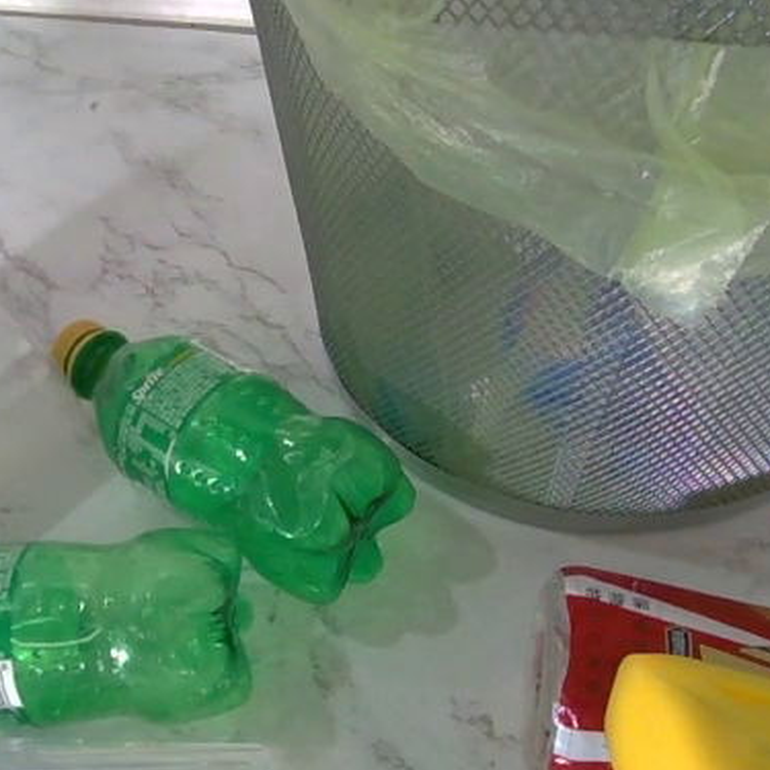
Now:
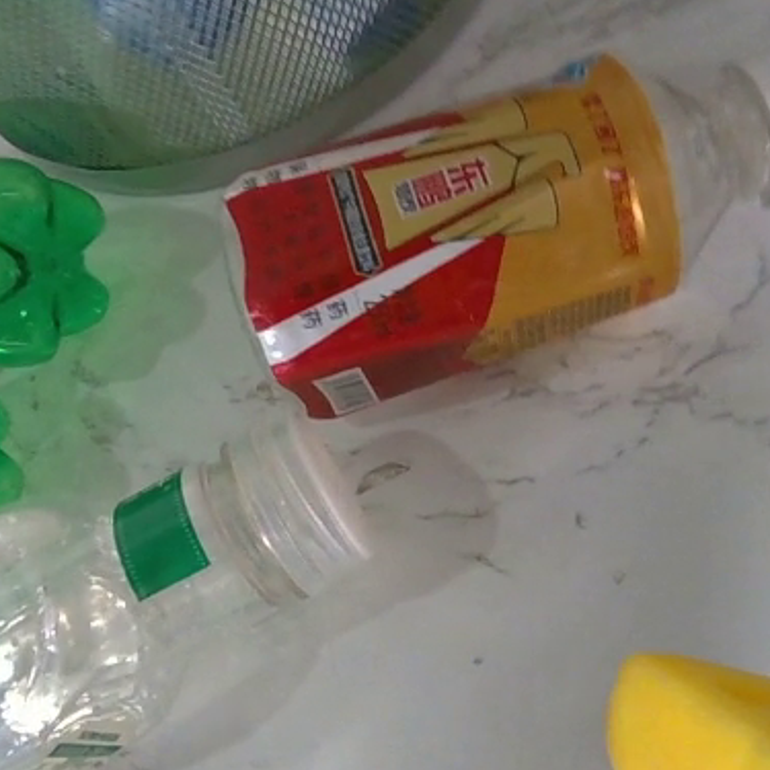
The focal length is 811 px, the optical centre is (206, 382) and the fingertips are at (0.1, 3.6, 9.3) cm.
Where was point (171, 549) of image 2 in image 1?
out of view
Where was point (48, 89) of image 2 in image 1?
[431, 398]
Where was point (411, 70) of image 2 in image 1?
[713, 517]
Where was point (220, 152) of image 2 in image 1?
[530, 503]
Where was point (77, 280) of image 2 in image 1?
[370, 548]
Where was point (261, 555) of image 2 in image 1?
out of view
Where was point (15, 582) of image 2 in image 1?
out of view
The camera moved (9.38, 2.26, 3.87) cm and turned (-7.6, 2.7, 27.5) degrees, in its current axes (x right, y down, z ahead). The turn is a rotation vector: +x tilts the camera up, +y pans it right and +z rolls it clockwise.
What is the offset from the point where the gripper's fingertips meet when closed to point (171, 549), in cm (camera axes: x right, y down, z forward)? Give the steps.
Same point in image 1: out of view, so can't triangulate
Estimated depth ≈ 17.6 cm
Right of the camera = (x − centre x) × depth / focal length = (171 − 206) × 17.6 / 811 = -0.8 cm
Down from the camera = (y − centre y) × depth / focal length = (549 − 382) × 17.6 / 811 = 3.6 cm
Offset = (right, down, depth) − fingertips = (-0.8, 3.6, 17.6) − (0.1, 3.6, 9.3) = (-0.9, 0.0, 8.3) cm
Is that point where the fingertips would close? no
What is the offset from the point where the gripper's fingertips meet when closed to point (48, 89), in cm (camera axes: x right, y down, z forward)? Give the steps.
Same point in image 1: (431, 398)
Lens distortion: small
Without the rotation = (431, 398) rotated by (7.6, -2.7, -27.5) degrees = (351, 197)
Parallax in x = 351 − 48 = 303 px
Pixels from centre = 351 − 206 = 145 px
Depth = (focal length × move right − pixels from centre × move ahead) / parallax = (811 × 9.38 − 145 × 3.87) / 303 = (7607.18 − 561.15) / 303 = 7046.03 / 303 = 23.3 cm
Right of the camera = (x − centre x) × depth / focal length = (48 − 206) × 23.3 / 811 = -4.5 cm
Down from the camera = (y − centre y) × depth / focal length = (89 − 382) × 23.3 / 811 = -8.4 cm
Offset = (right, down, depth) − fingertips = (-4.5, -8.4, 23.3) − (0.1, 3.6, 9.3) = (-4.6, -12.0, 14.0) cm
Is that point where the fingertips would close? no
